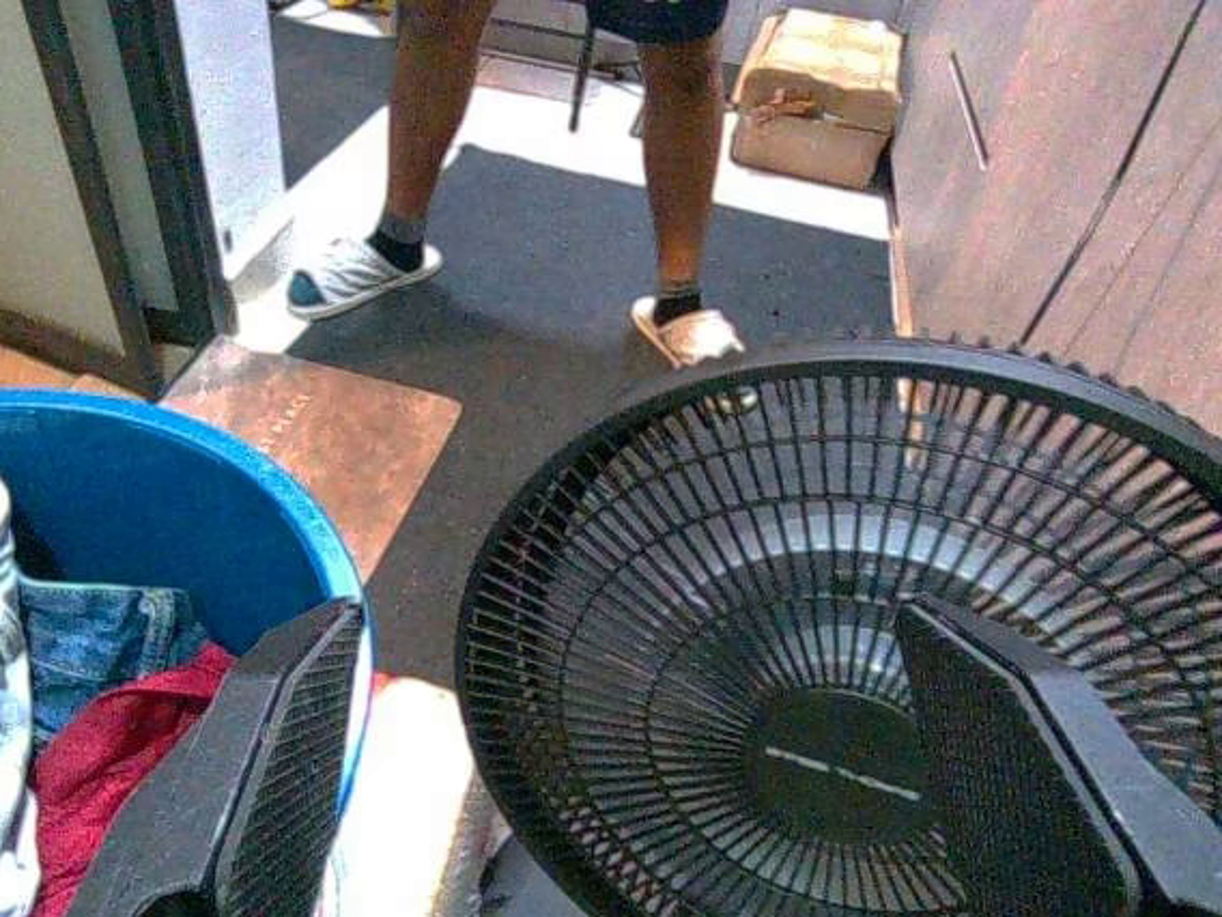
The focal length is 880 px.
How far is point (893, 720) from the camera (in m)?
0.323
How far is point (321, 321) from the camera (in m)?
1.302
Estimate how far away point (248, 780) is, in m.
0.076
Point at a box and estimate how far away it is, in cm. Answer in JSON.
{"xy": [818, 97], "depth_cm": 169.5}
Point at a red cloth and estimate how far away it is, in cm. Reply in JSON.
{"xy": [119, 737], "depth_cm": 39.6}
